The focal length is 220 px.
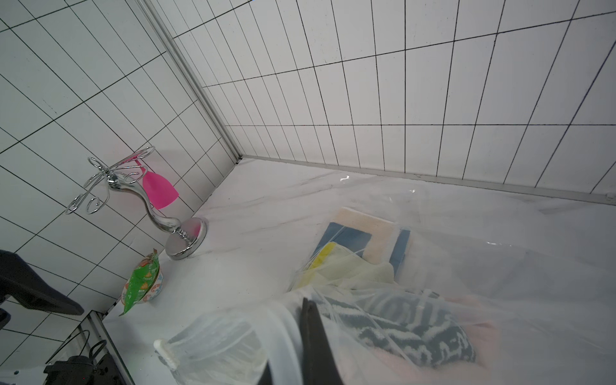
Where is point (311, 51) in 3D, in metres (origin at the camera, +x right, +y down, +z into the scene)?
(0.027, -0.315, 0.515)

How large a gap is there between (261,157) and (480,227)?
0.77 meters

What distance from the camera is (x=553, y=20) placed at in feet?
1.00

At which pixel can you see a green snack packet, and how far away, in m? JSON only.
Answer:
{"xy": [140, 283], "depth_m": 0.548}

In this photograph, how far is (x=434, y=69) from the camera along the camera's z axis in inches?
16.36

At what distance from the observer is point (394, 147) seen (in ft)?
1.89

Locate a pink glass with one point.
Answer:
(158,190)

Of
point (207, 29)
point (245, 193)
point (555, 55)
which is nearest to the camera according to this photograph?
point (555, 55)

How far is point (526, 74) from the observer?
355mm

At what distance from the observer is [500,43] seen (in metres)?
0.35

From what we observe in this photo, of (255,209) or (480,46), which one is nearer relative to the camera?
(480,46)

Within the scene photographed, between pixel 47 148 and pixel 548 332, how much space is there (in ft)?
3.58

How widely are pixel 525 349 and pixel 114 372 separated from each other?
81.8 cm

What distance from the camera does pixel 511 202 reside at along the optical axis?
1.544 feet

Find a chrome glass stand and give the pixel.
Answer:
(157, 213)

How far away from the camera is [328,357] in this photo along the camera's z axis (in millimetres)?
64

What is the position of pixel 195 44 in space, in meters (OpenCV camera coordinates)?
(-0.337, -0.442, 0.691)

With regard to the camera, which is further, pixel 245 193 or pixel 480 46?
pixel 245 193

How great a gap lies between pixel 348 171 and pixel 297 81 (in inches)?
11.52

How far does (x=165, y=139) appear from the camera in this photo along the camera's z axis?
2.536 ft
